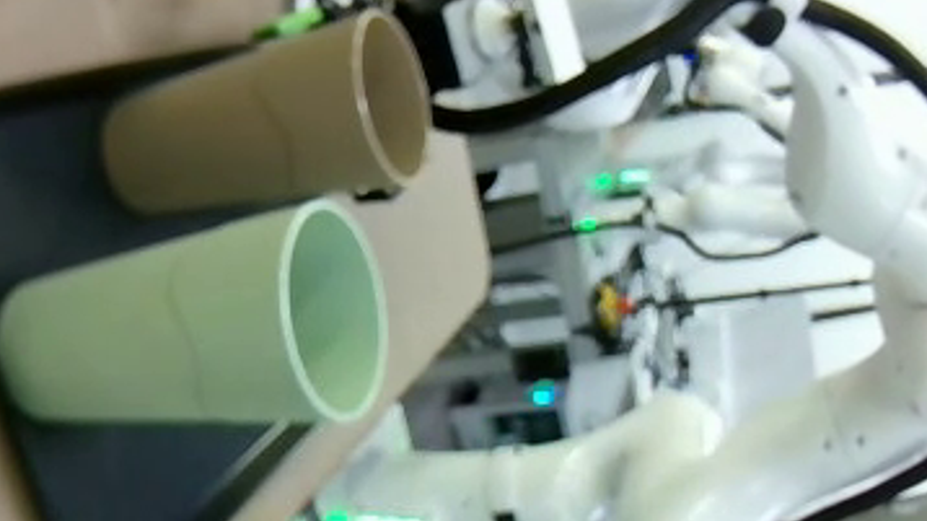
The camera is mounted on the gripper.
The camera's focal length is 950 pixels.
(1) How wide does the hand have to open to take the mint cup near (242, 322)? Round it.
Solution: 3 inches.
